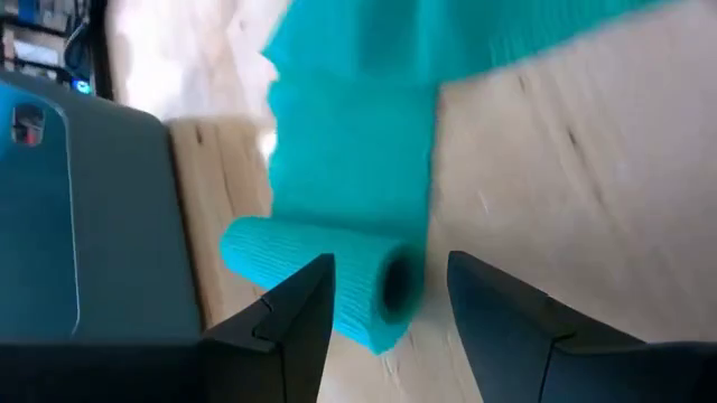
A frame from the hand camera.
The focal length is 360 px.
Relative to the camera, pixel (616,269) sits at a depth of nine centimetres.
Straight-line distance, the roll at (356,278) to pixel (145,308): eighteen centimetres.
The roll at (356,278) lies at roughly twelve centimetres from the camera.
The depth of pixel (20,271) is thirty-three centimetres.
